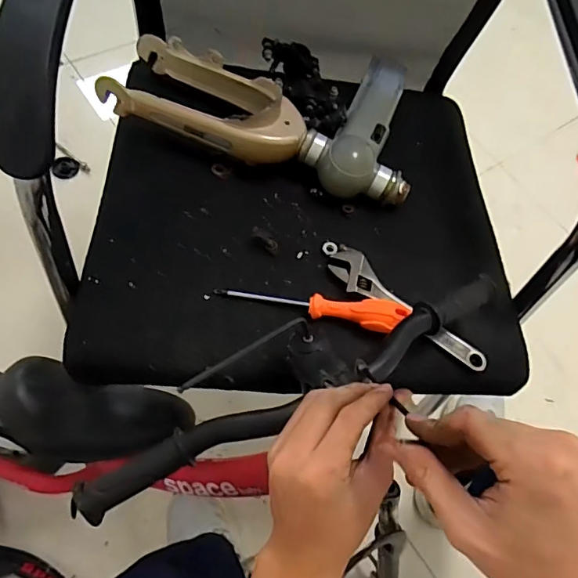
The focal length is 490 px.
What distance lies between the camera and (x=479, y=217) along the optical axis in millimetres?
603

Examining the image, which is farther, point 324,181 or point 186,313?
point 324,181

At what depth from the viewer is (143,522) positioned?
822 mm

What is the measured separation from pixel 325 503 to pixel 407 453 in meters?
0.057

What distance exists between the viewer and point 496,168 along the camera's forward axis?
129.1cm

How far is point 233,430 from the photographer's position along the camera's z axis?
384 millimetres

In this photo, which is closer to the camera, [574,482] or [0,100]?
[574,482]

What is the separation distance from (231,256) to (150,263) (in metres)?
0.084

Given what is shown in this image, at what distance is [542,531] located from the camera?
229 mm

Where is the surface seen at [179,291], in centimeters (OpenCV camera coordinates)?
(-11.2, 0.3, 49.9)

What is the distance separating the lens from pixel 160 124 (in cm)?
55.3

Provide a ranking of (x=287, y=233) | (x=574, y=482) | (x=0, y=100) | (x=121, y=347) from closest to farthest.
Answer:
(x=574, y=482), (x=0, y=100), (x=121, y=347), (x=287, y=233)

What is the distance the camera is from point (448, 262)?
0.558 m

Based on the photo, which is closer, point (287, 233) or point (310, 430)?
point (310, 430)

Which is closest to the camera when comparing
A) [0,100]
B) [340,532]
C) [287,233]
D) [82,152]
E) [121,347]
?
[340,532]

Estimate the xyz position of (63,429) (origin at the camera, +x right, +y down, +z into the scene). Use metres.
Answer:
(-0.275, 0.172, 0.594)

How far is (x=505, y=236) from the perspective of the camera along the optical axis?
3.774ft

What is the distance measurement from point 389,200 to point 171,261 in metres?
0.259

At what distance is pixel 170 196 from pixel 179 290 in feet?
0.369

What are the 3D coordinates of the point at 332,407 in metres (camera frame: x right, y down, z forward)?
(0.028, 0.076, 0.310)

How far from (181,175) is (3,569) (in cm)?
65.0

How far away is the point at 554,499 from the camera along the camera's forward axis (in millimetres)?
218

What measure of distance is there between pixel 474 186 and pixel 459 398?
474 mm
